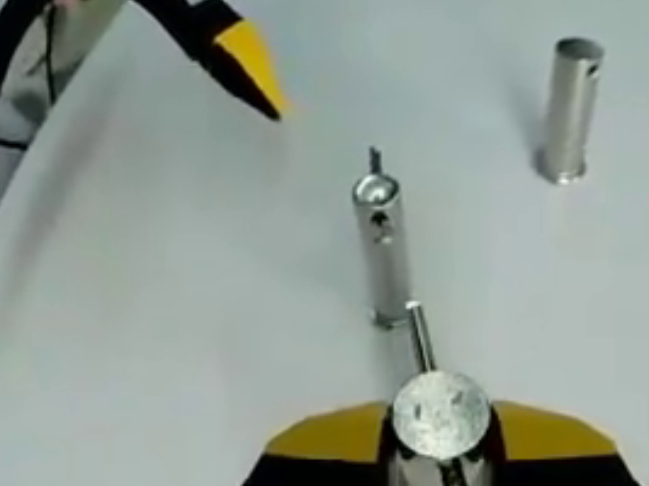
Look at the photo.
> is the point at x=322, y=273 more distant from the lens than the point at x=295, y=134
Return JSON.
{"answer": false}
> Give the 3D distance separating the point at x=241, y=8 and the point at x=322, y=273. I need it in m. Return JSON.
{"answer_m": 0.293}
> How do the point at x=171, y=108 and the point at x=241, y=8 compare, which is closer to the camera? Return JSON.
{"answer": "point at x=171, y=108"}
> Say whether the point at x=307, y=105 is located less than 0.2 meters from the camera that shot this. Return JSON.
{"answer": false}
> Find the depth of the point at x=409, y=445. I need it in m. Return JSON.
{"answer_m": 0.101}
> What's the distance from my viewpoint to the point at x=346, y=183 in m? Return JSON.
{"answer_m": 0.237}
